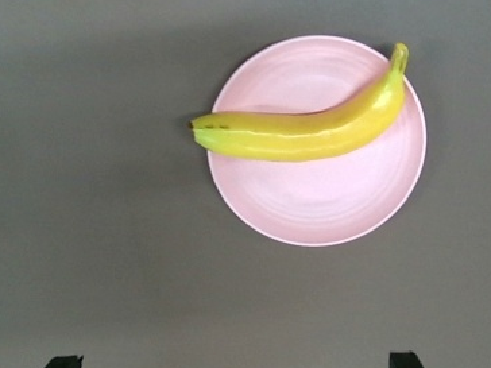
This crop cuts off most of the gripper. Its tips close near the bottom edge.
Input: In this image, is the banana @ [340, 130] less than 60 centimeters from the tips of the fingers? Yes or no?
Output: Yes.
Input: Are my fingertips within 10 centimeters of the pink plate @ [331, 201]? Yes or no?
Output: No.
